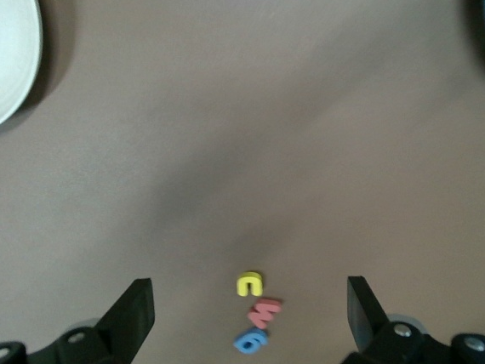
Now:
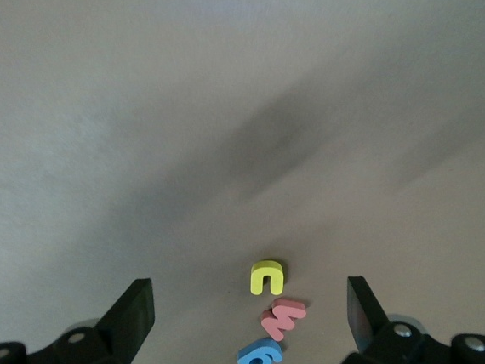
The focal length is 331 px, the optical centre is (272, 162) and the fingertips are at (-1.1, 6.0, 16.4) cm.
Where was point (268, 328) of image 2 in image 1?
[253, 320]
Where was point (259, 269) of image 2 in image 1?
[243, 277]
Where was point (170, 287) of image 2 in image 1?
[170, 284]
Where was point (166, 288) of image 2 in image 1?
[166, 286]
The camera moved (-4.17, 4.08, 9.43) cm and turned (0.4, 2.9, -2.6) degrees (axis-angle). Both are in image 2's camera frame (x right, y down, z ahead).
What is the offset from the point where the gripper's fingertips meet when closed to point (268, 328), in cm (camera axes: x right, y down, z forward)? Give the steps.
Same point in image 1: (253, 320)
Lens distortion: small
Without the rotation = (253, 320) rotated by (-0.4, -2.9, 2.6) degrees = (229, 322)
Disparity in x = 229 − 268 = -39 px
Pixels from centre = 229 − 272 = -43 px
Depth = (focal length × move right − pixels from centre × move ahead) / disparity = (331 × (-4.17) − (-43) × 9.43) / (-39) = (-1380.27 − (-405.49)) / (-39) = -974.78 / (-39) = 25.0 cm
Right of the camera ≈ -0.3 cm
Down from the camera ≈ 12.7 cm
From the fingertips = (right, down, depth) − fingertips = (-0.3, 12.7, 25.0) − (-1.1, 6.0, 16.4) = (0.8, 6.7, 8.6) cm
Would closing now pinch that exact spot? no
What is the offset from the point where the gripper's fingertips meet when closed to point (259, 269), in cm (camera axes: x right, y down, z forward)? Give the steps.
Same point in image 1: (243, 277)
Lens distortion: small
Without the rotation = (243, 277) rotated by (-0.4, -2.9, 2.6) degrees = (221, 278)
Disparity in x = 221 − 259 = -38 px
Pixels from centre = 221 − 272 = -51 px
Depth = (focal length × move right − pixels from centre × move ahead) / disparity = (331 × (-4.17) − (-51) × 9.43) / (-38) = (-1380.27 − (-480.93)) / (-38) = -899.34 / (-38) = 23.7 cm
Right of the camera = (x − centre x) × depth / focal length = (259 − 272) × 23.7 / 331 = -0.9 cm
Down from the camera = (y − centre y) × depth / focal length = (269 − 162) × 23.7 / 331 = 7.7 cm
From the fingertips = (right, down, depth) − fingertips = (-0.9, 7.7, 23.7) − (-1.1, 6.0, 16.4) = (0.2, 1.7, 7.3) cm
Would closing now pinch that exact spot? no
